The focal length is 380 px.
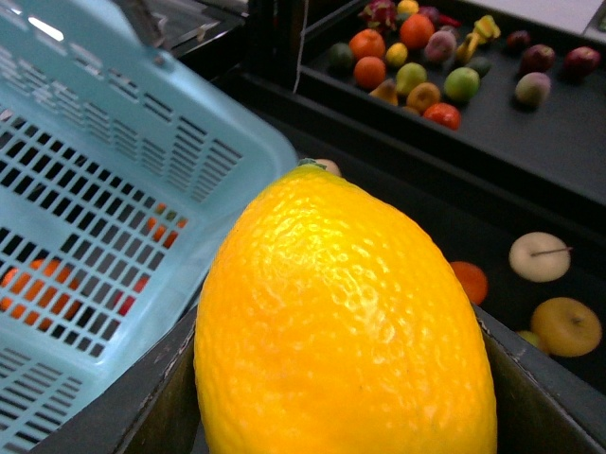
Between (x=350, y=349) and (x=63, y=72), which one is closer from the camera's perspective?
(x=350, y=349)

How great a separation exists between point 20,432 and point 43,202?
8.54 inches

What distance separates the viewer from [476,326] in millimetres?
77

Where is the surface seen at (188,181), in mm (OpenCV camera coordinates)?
(-111, -50, 367)

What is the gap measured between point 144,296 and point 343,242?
389 millimetres

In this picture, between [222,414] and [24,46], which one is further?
[24,46]

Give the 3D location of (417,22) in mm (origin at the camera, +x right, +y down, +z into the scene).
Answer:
(332, -609, 1084)

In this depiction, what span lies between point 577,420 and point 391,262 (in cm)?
3.9

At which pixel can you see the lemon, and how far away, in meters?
(345, 325), 0.063 meters

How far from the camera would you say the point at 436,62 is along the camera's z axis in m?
1.073

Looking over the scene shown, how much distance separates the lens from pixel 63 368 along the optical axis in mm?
364

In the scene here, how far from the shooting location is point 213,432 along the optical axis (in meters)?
0.068

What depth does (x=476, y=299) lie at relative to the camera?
558mm

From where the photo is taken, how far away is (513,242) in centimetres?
69.6

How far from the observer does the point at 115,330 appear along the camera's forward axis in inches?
15.59

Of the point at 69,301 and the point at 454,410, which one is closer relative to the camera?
the point at 454,410

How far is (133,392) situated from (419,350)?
50mm

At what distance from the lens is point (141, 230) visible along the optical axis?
41.8 cm
